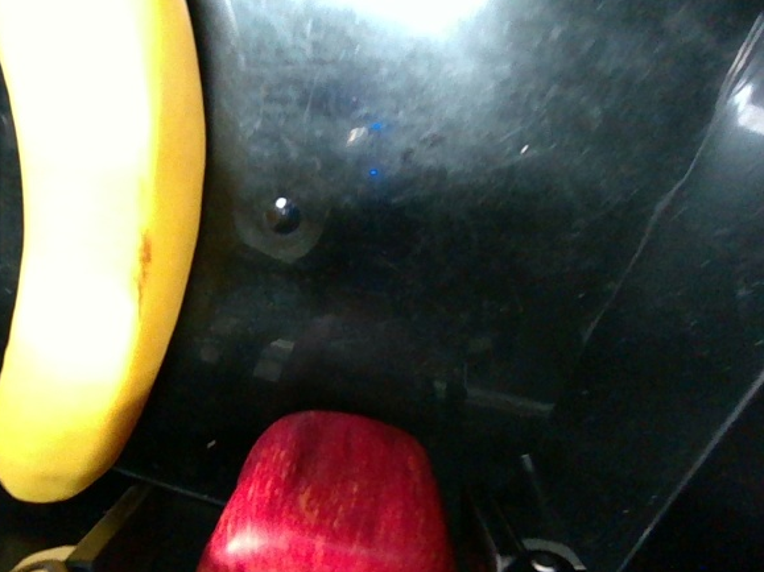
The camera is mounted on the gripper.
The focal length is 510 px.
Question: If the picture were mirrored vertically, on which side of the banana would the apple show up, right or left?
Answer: right

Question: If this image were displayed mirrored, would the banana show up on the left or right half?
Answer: right

